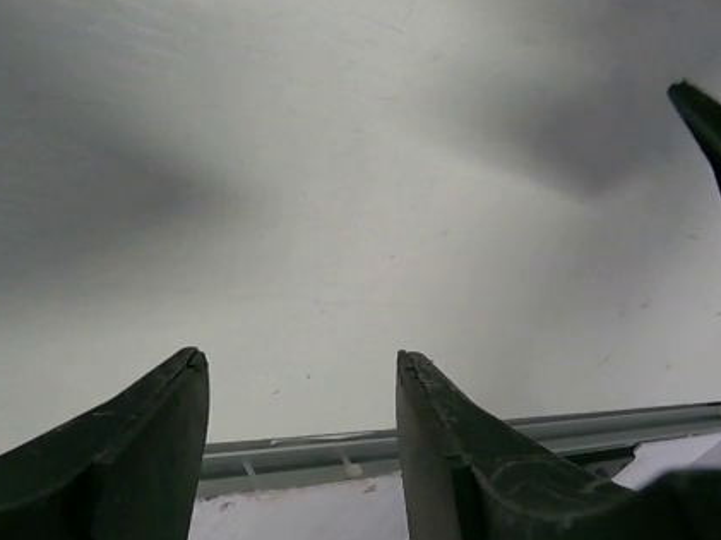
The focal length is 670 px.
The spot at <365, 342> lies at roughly 29 cm from the camera.
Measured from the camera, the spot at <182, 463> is 12 cm away.
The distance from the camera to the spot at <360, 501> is 41 cm.
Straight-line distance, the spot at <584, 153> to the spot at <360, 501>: 25 cm.
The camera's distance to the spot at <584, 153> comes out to 27 cm.
